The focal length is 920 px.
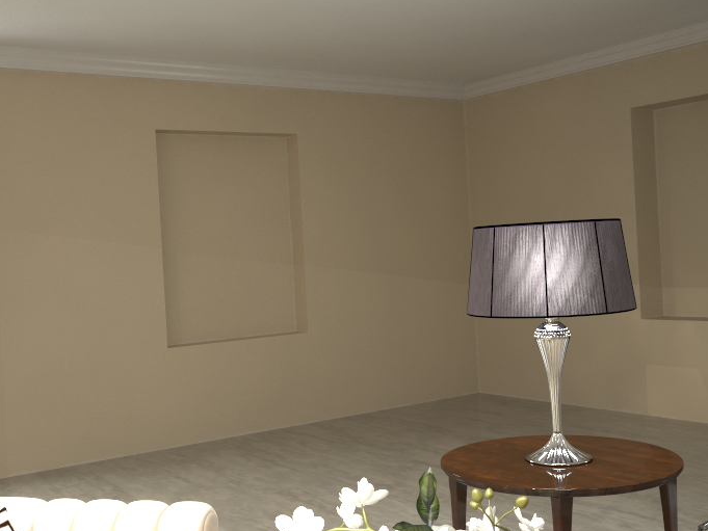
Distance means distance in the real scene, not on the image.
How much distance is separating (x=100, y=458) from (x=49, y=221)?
1.40 metres

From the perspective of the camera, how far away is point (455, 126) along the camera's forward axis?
7.02 m

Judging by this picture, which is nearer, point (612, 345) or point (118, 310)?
point (118, 310)

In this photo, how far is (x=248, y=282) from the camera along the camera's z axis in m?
6.09

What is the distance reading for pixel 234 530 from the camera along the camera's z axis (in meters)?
3.83

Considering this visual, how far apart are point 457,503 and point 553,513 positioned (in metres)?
0.37

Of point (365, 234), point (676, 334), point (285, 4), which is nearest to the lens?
point (285, 4)

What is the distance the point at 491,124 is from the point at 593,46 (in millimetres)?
1103

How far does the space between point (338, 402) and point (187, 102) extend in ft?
7.40

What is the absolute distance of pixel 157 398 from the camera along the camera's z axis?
5.52 metres

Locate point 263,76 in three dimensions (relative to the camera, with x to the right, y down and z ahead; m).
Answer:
(-0.59, -1.23, 5.98)

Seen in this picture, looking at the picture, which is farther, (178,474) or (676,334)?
(676,334)

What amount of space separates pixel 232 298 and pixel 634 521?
308 centimetres

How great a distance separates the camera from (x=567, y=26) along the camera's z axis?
536 cm

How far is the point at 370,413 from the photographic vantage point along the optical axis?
21.2 feet

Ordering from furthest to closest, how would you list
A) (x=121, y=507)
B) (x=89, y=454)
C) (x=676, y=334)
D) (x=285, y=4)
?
1. (x=676, y=334)
2. (x=89, y=454)
3. (x=285, y=4)
4. (x=121, y=507)

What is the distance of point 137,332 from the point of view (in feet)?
17.9

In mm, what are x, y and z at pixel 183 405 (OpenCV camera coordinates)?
(-1049, 863, 5627)

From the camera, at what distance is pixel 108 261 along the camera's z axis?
17.6ft

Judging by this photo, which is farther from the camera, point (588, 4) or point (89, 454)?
point (89, 454)

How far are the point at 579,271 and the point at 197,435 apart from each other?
372 cm

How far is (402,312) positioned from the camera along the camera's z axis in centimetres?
668

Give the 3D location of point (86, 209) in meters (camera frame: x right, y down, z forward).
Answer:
(-1.55, -0.33, 5.28)
